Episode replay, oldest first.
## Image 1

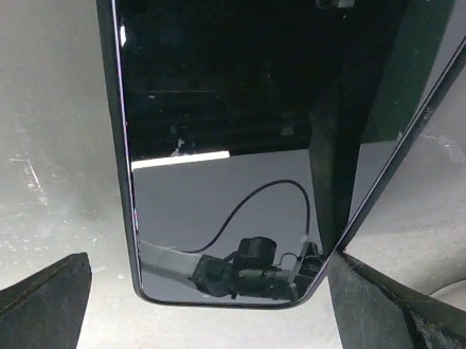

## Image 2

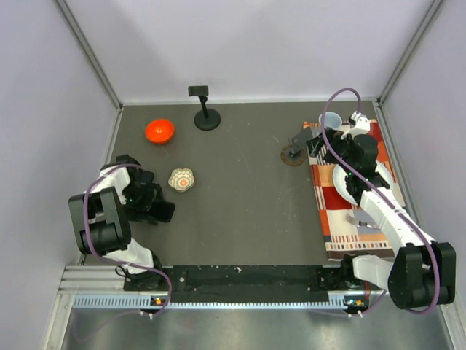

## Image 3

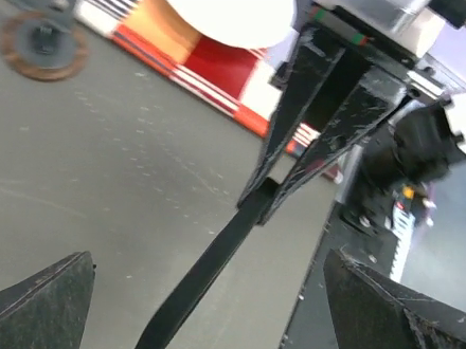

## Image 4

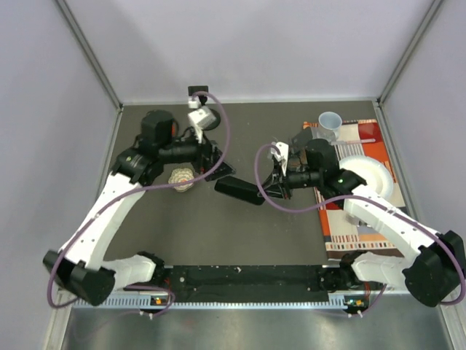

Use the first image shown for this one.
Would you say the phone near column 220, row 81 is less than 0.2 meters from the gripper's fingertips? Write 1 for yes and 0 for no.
1
